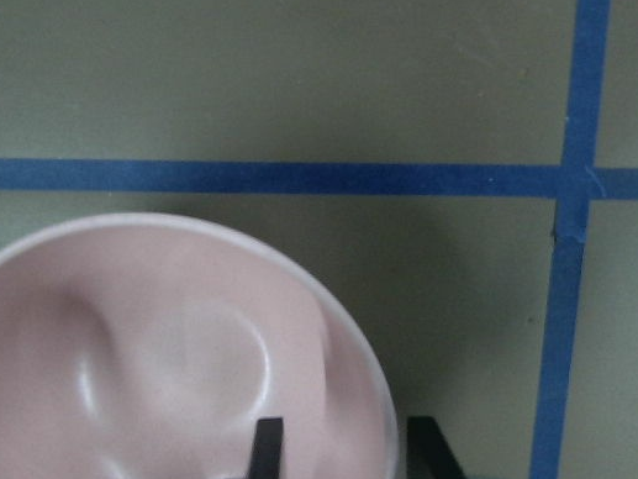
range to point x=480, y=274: 187 millimetres
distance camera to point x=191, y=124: 178 millimetres
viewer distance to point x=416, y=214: 183 millimetres
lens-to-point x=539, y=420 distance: 195 millimetres
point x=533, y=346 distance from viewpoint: 191 millimetres
